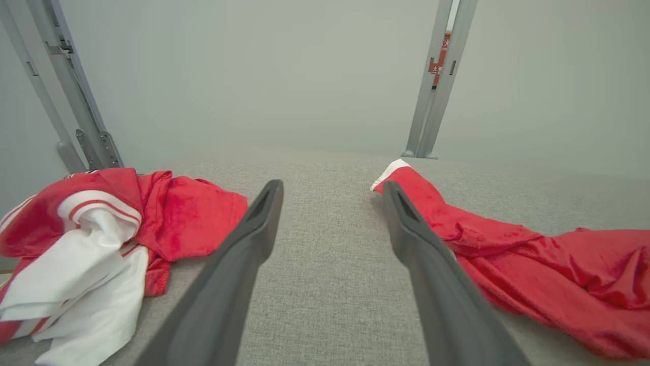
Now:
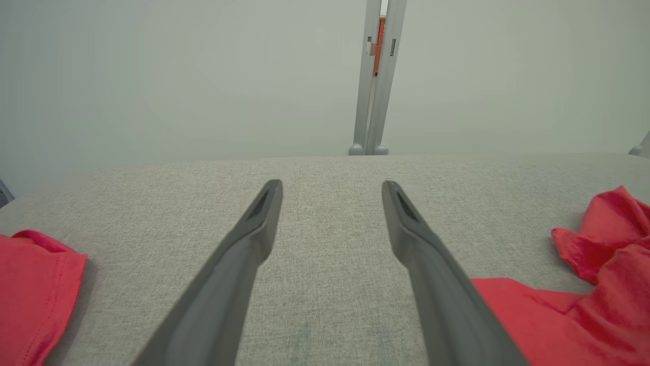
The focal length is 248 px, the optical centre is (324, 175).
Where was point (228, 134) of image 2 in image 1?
[299, 132]
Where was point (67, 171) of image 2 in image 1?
[168, 150]
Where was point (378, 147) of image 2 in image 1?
[428, 155]
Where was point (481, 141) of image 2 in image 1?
[531, 158]
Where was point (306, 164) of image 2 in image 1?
[376, 159]
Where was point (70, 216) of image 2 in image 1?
[216, 176]
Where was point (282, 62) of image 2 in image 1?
[353, 75]
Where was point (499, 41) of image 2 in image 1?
[556, 66]
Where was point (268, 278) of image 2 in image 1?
[360, 225]
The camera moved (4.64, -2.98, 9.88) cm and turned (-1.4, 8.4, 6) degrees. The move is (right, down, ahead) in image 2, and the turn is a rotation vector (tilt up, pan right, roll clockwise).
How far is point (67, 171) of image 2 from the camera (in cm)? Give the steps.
Same point in image 1: (168, 150)
Lens distortion: too large to triangulate
Estimated depth ≈ 62.5 cm
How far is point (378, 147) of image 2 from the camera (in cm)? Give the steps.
Same point in image 1: (428, 155)
Lens distortion: small
With the camera's turn undone = (428, 155) rotated by (1.4, -8.4, -6) degrees = (385, 142)
Disparity in x = 385 - 378 = 7 px, too small to triangulate
Estimated depth ≈ 68.2 cm
